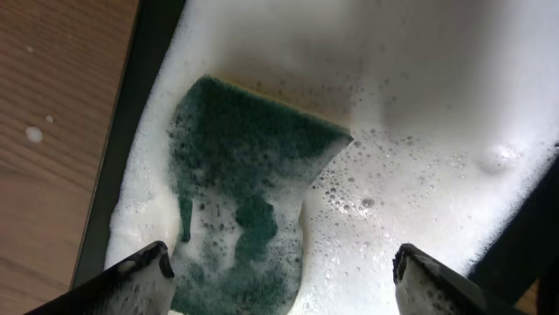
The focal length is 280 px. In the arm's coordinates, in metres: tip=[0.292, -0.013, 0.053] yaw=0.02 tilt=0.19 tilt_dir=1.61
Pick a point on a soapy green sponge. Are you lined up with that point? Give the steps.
Soapy green sponge: at (244, 201)
Spot straight below the gripper: (279, 218)
Gap right in the image ≈ -0.015 m
Gap up in the image ≈ 0.008 m
Image right, in the arm's axes = (cos(yaw), sin(yaw)) = (cos(0.02), sin(0.02)) = (1.000, 0.020)
Image up, in the arm's axes = (-sin(yaw), cos(yaw)) = (-0.020, 1.000)
Move = gap right · image right + gap up · image up = -0.015 · (1.000, 0.020) + 0.008 · (-0.020, 1.000) = (-0.015, 0.008) m
New position = tip + move = (0.292, -0.013) + (-0.015, 0.008) = (0.277, -0.005) m
Length of the move = √((-0.015)² + 0.008²) = 0.017 m
Lined up (within 0.02 m)? 0.017 < 0.02, so yes
